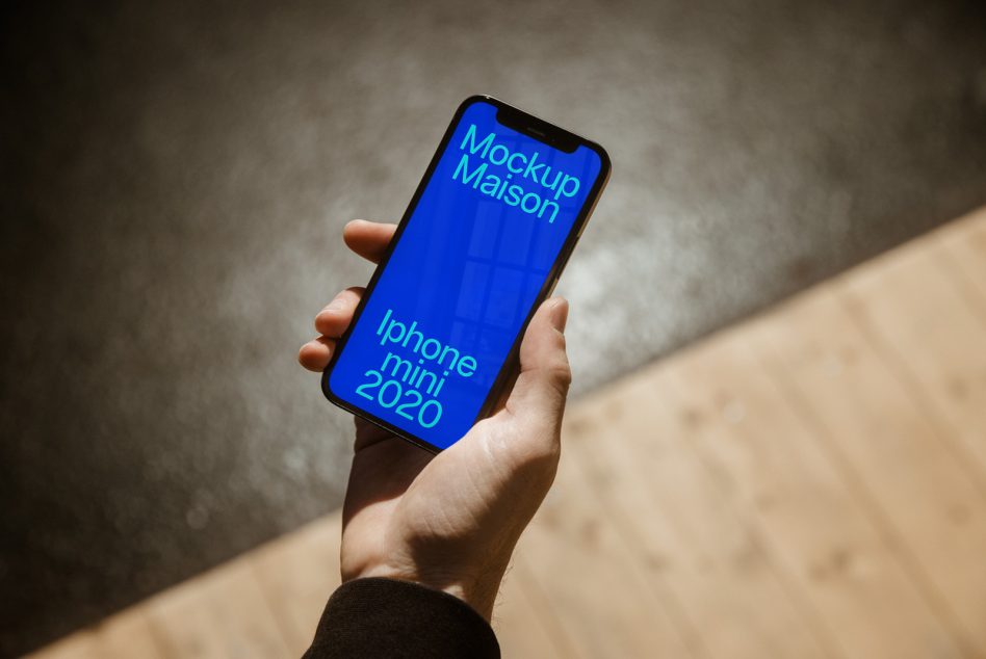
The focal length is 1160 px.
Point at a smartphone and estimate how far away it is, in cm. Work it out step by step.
Location: (465, 273)
Edge pixels: (384, 426), (546, 124)
Apparent span = sqrt((546 - 384)^2 + (426 - 124)^2) = 343 px
True span ≈ 12.9 cm
Depth = focal length * true span / apparent span = 1160 * 12.9 / 343 = 43.6 cm
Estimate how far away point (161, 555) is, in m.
0.590
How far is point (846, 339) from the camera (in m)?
0.612
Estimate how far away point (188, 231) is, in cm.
65.1
